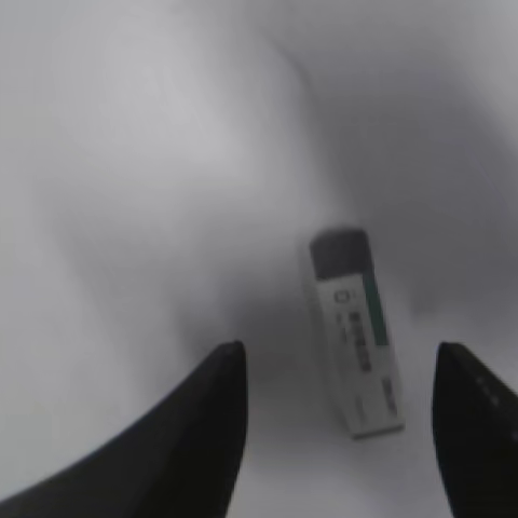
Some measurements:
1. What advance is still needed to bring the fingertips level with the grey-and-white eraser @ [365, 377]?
0.020 m
